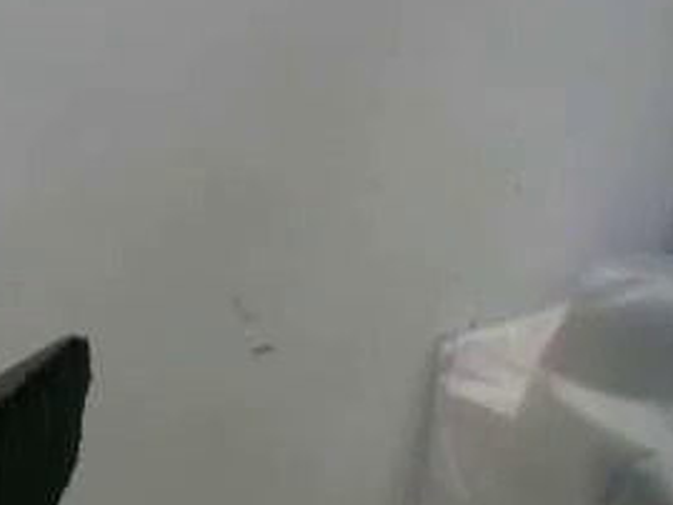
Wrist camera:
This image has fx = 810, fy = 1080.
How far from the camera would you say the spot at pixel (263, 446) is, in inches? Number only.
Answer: 16.9
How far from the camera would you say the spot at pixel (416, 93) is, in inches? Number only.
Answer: 16.6
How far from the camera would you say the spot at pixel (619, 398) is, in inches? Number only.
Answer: 16.3
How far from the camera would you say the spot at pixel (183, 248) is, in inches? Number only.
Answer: 16.2
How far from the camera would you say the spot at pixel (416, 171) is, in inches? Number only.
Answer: 16.8
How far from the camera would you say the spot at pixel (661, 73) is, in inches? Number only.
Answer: 17.4
